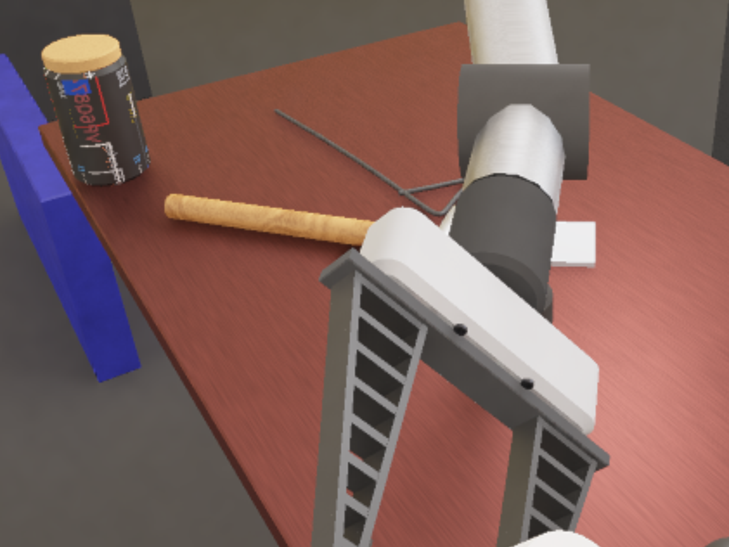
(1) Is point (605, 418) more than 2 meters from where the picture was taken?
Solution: No
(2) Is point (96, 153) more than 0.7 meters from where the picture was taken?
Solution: Yes
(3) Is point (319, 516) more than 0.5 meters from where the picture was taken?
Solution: No
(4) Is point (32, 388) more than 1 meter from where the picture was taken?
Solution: Yes
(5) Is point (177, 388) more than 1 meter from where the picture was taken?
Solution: Yes
